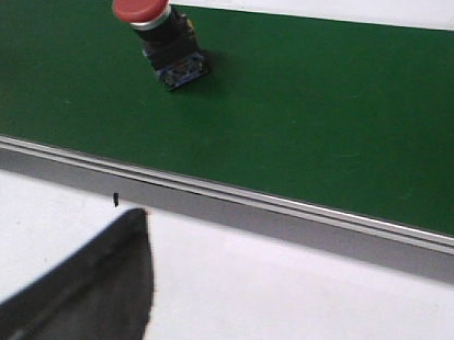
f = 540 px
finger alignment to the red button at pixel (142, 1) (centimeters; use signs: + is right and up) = [-10.2, +1.0]
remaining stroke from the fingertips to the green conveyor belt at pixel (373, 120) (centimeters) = 21.5
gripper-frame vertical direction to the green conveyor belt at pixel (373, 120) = down
